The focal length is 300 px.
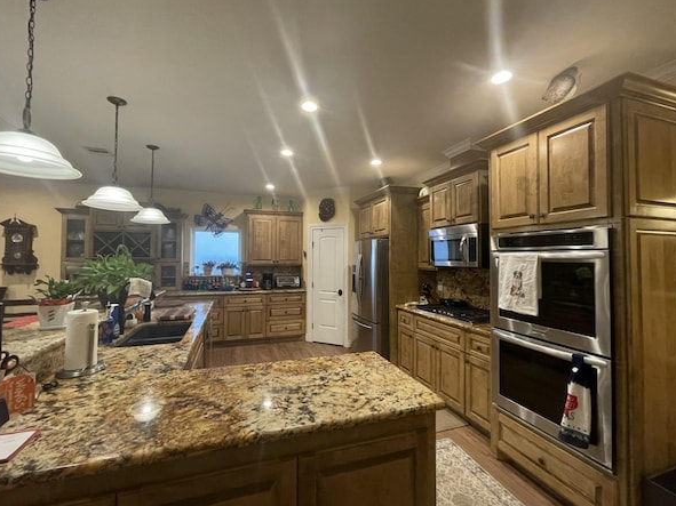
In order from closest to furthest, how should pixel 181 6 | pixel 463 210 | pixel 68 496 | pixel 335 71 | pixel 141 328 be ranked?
pixel 68 496 → pixel 181 6 → pixel 335 71 → pixel 141 328 → pixel 463 210

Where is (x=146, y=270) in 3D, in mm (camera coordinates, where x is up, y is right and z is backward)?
(-132, -1483, -2324)

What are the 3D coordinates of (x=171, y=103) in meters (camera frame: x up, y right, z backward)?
(1.20, -1.33, -2.38)

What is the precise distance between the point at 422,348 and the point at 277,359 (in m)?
2.18

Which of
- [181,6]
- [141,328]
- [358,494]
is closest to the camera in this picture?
[358,494]

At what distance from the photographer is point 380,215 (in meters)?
4.17

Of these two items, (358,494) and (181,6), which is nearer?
(358,494)

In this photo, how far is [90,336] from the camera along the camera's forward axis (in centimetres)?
137

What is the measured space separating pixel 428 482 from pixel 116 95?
307cm

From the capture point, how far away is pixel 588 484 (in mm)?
1674

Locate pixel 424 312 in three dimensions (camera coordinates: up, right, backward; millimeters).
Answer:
(-631, 923, -3223)

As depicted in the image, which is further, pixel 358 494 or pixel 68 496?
pixel 358 494

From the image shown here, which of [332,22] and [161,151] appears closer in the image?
[332,22]

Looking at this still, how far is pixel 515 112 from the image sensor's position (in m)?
2.50

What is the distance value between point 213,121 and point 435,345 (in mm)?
2993

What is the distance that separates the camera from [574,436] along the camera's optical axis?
1646mm

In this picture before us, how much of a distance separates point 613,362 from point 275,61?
2.53 meters

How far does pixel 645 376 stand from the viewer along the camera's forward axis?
61.5 inches

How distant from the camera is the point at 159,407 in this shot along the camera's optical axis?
40.5 inches

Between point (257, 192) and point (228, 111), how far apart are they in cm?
316

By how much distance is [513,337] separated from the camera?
2081mm

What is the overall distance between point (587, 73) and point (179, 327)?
11.5 ft

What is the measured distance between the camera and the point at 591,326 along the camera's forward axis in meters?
1.64
